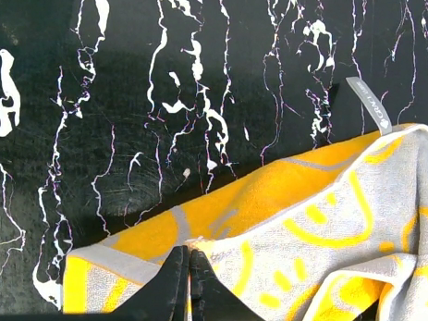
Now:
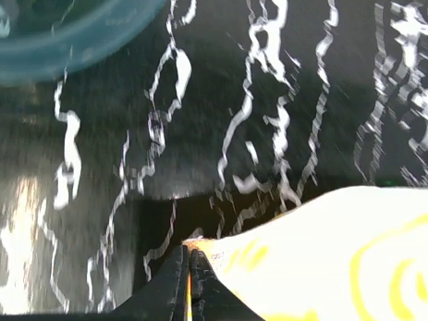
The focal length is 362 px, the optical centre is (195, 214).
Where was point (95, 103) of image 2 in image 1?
[26, 39]
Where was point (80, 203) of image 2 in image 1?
[24, 132]
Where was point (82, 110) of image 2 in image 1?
[14, 46]
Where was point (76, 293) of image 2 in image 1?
[30, 219]
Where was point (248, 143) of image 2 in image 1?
[170, 71]
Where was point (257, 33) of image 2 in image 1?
out of view
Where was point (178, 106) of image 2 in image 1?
[103, 41]
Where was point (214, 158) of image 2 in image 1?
[141, 85]
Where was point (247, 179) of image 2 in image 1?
[174, 102]
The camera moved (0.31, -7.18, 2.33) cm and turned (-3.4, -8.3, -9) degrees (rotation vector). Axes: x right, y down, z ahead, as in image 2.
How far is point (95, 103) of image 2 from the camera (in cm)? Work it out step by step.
Same point in image 1: (26, 39)
Lens distortion: small
Without the rotation = (26, 39) rotated by (3.4, 8.3, 9) degrees = (112, 1)
Disparity in y = 1 - 103 = -102 px
Pixels from centre = 1 - 214 = -213 px
Depth = (focal length * move down - pixels from centre * move ahead) / disparity = (362 * (-7.18) - (-213) * 2.33) / (-102) = (-2599.16 - (-496.29)) / (-102) = -2102.87 / (-102) = 20.6 cm
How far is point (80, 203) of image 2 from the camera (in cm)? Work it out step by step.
Same point in image 1: (24, 132)
Lens distortion: small
Without the rotation = (24, 132) rotated by (3.4, 8.3, 9) degrees = (98, 93)
Disparity in y = 93 - 203 = -110 px
Pixels from centre = 93 - 214 = -121 px
Depth = (focal length * move down - pixels from centre * move ahead) / disparity = (362 * (-7.18) - (-121) * 2.33) / (-110) = (-2599.16 - (-281.93)) / (-110) = -2317.23 / (-110) = 21.1 cm
